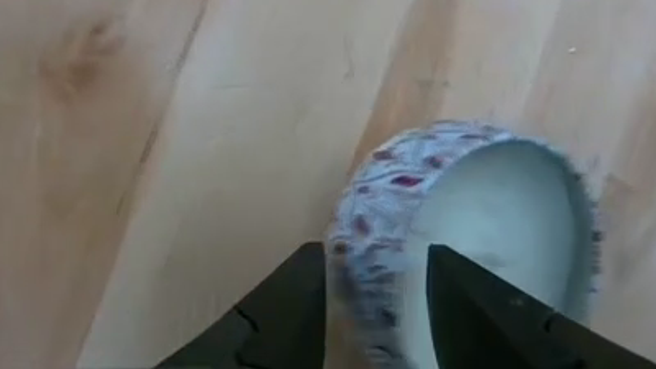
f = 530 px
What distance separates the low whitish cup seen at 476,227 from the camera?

12.8 cm

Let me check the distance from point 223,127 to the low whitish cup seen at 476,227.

6.6 cm

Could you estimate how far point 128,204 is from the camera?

12.2 cm

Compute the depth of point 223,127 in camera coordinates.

13.0 cm

